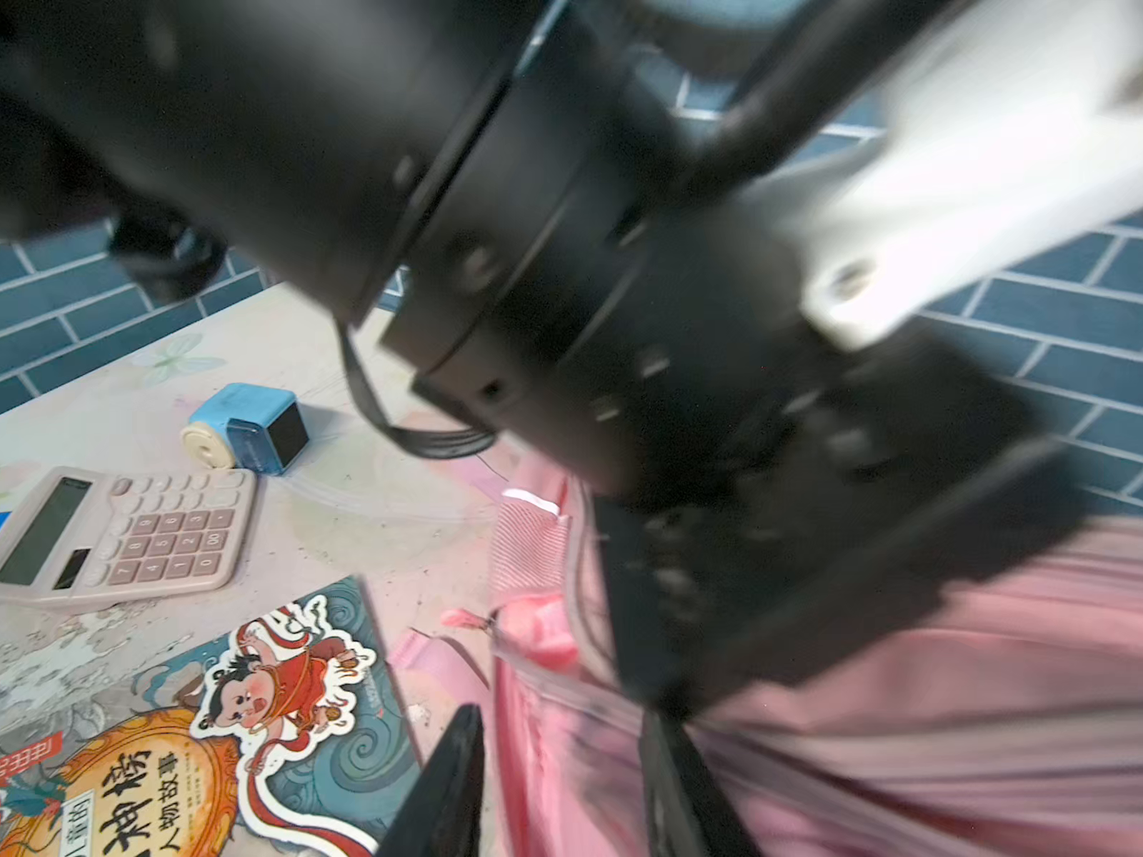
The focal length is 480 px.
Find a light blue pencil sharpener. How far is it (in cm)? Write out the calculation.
Location: (246, 430)
Edge pixels: (241, 467), (251, 384)
Apparent size = sqrt((251 - 241)**2 + (467 - 384)**2) = 84 px
True size ~ 7.3 cm
Distance = focal length * true size / apparent size = 480 * 7.3 / 84 = 41.7 cm
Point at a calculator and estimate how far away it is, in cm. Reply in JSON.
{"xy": [103, 540], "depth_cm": 37.1}
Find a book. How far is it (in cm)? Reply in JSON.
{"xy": [246, 751], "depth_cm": 28.8}
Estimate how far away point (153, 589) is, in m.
0.35
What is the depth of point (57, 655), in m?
0.33
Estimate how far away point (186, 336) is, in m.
0.65
